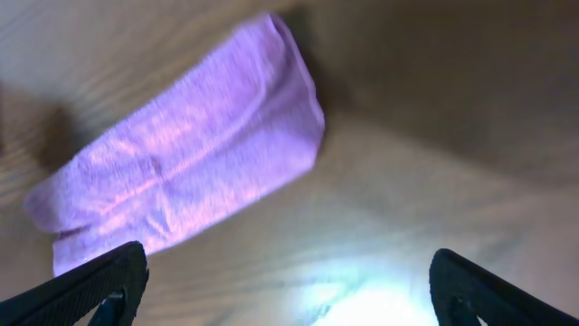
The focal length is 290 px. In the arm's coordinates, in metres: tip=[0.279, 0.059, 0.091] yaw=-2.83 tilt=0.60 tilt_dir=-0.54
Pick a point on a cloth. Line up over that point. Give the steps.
Cloth: at (182, 172)
Where the gripper would land: (353, 218)
Offset right in the image ≈ -0.125 m
Offset up in the image ≈ 0.029 m
Image right, in the arm's axes = (cos(yaw), sin(yaw)) = (cos(-2.83), sin(-2.83)) = (-0.952, -0.307)
Image up, in the arm's axes = (-sin(yaw), cos(yaw)) = (0.307, -0.952)
Move = offset right × image right + offset up × image up = -0.125 × (-0.952, -0.307) + 0.029 × (0.307, -0.952) = (0.128, 0.011) m
New position = tip + move = (0.279, 0.059) + (0.128, 0.011) = (0.407, 0.070) m
Distance to move = √(0.128² + 0.011²) = 0.128 m
Lined up before moving (within 0.02 m)? 0.128 ≥ 0.02, so no
